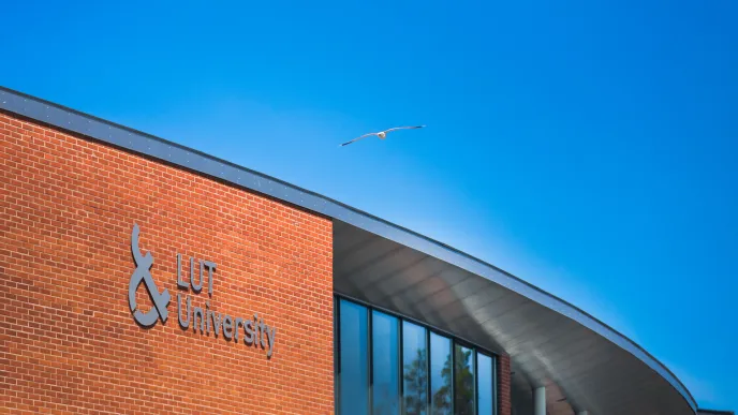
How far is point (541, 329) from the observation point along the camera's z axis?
2827cm

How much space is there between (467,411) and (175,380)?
10.9 meters

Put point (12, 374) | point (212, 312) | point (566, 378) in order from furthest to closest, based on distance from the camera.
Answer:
point (566, 378), point (212, 312), point (12, 374)

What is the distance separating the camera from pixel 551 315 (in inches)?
1078

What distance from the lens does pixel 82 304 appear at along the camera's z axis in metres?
17.5

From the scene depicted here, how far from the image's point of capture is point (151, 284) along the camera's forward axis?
18.6m

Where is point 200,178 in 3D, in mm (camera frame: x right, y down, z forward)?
(-2713, -465, 19750)

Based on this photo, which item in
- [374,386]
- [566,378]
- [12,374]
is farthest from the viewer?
[566,378]

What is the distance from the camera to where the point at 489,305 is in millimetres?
26531

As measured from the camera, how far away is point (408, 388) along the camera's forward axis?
84.5ft

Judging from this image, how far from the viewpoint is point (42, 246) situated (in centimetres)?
1722

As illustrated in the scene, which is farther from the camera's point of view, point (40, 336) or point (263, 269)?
point (263, 269)

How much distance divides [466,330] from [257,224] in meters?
8.79

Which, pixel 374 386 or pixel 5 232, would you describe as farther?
pixel 374 386

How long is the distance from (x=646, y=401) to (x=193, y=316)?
819 inches

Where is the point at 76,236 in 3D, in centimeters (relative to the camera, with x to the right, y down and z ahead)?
(-420, 42, 1769)

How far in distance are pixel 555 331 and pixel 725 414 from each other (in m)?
27.9

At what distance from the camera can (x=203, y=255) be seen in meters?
19.6

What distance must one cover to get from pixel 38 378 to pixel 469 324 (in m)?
12.8

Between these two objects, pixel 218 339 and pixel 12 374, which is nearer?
pixel 12 374

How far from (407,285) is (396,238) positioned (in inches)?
85.9

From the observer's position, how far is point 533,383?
106ft

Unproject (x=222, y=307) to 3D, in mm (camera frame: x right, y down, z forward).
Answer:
(-2347, 1599, 19719)
